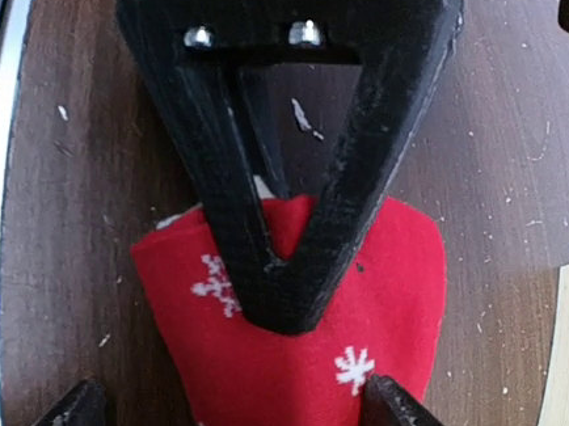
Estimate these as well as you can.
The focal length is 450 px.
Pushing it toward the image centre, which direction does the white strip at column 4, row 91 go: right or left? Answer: right
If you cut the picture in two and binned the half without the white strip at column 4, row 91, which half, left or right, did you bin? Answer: right
